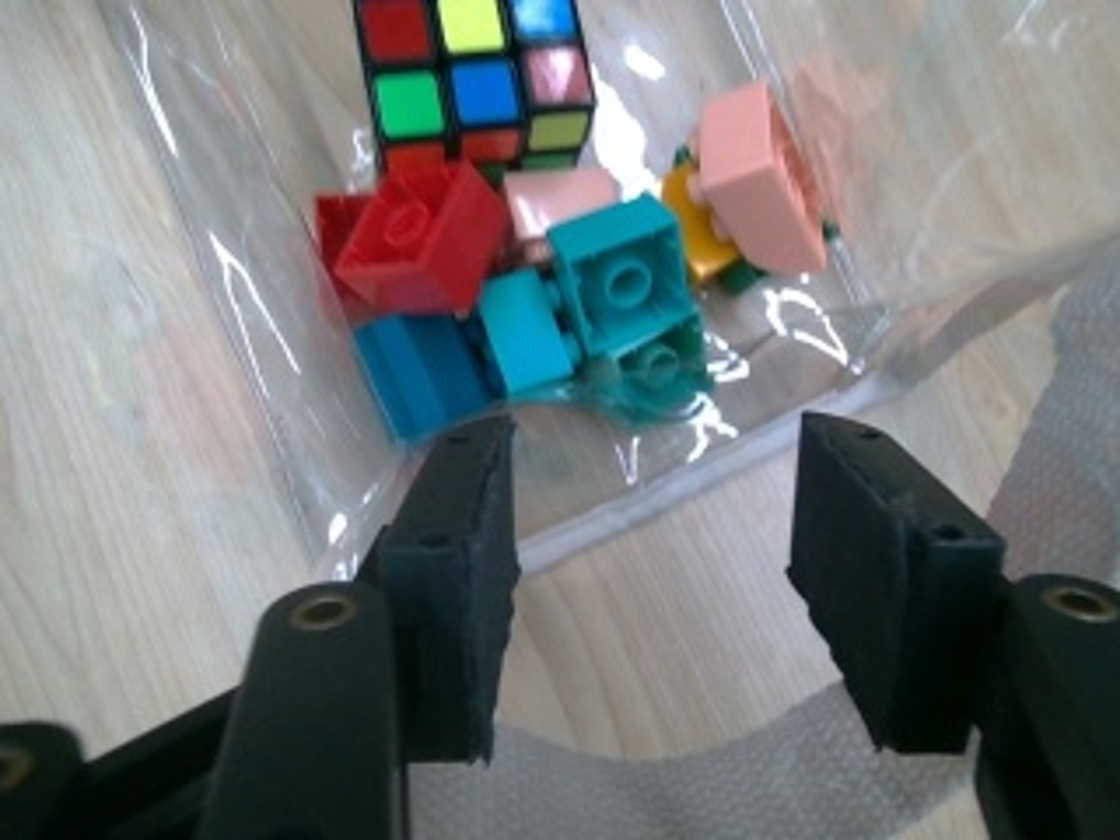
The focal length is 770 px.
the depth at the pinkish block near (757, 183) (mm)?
191 mm.
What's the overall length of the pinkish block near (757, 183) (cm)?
5.3 cm.
